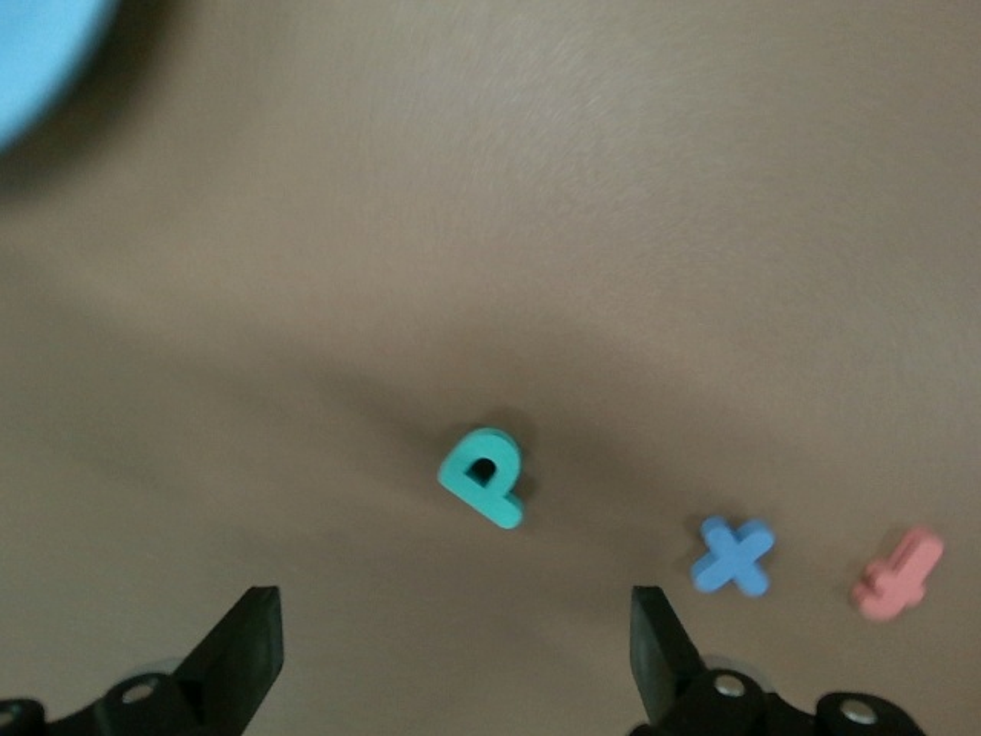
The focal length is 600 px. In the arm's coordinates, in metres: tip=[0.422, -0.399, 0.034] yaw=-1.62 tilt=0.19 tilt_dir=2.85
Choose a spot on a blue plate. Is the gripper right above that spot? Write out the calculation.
Blue plate: at (49, 37)
Going straight down, the gripper lands at: (470, 523)
Gap right in the image ≈ -0.105 m
Gap up in the image ≈ 0.149 m
Image right, in the arm's axes = (cos(yaw), sin(yaw)) = (cos(-1.62), sin(-1.62)) = (-0.049, -0.999)
Image up, in the arm's axes = (-sin(yaw), cos(yaw)) = (0.999, -0.049)
Move = gap right · image right + gap up · image up = -0.105 · (-0.049, -0.999) + 0.149 · (0.999, -0.049) = (0.154, 0.098) m
Target = tip + move = (0.422, -0.399) + (0.154, 0.098) = (0.576, -0.301) m
Length of the move = √(0.154² + 0.098²) = 0.183 m
Lined up (within 0.02 m)? 0.183 ≥ 0.02, so no
